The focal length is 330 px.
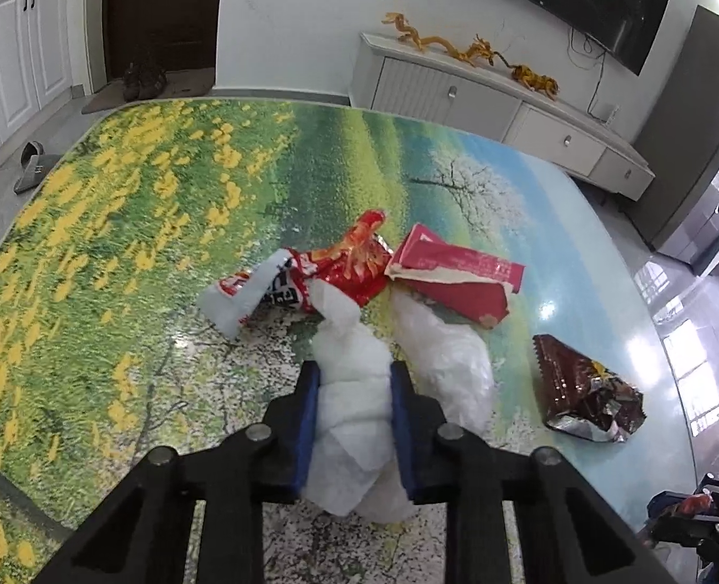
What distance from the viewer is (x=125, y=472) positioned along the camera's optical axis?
0.095m

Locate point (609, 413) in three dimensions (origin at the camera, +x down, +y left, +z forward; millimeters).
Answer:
(68, -139, 133)

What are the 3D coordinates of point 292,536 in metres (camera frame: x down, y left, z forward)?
(0.096, 0.026, 0.099)

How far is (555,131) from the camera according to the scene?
1131 mm

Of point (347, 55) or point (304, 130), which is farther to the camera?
point (347, 55)

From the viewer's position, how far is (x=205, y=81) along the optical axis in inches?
53.30

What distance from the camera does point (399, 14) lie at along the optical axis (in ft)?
2.776

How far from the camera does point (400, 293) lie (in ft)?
0.586

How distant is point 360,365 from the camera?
110 mm

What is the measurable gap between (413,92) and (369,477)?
1.194 m

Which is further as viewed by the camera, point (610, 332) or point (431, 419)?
point (610, 332)

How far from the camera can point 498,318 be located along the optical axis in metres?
0.165

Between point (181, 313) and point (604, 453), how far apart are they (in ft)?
0.842

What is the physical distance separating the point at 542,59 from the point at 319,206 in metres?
1.626

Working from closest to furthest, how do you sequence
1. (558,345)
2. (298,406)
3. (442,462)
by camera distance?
(442,462) < (298,406) < (558,345)

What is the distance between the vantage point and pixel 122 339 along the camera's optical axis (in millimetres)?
129

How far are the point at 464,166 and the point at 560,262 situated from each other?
0.421ft

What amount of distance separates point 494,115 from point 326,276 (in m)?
1.280

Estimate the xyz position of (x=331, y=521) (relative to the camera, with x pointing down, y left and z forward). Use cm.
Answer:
(9.1, 1.1, 10.6)

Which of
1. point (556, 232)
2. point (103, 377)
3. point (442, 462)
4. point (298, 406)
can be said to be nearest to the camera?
point (442, 462)

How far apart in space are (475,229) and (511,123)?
1207 millimetres

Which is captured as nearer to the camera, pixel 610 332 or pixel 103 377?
pixel 103 377

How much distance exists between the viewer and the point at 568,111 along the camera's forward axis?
3.651 ft
